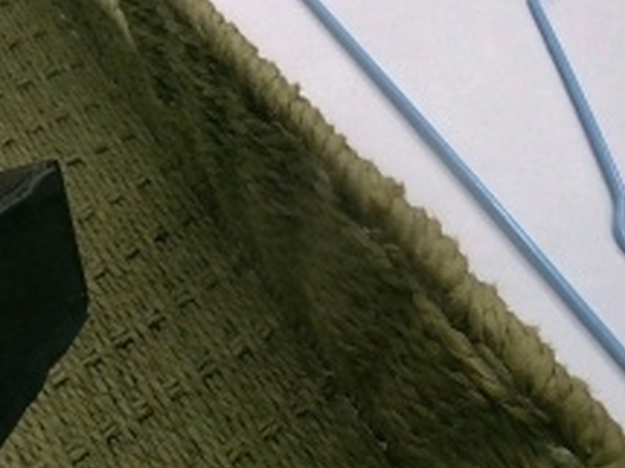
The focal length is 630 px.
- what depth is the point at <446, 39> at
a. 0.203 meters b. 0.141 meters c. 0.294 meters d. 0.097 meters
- c
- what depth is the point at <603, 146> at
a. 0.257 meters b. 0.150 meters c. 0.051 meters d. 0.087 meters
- a
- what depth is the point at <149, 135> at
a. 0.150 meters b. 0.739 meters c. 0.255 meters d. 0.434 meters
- c
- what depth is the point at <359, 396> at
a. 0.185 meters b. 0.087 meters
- a
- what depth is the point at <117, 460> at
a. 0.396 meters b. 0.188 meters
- b
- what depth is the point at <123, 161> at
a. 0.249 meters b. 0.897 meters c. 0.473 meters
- a
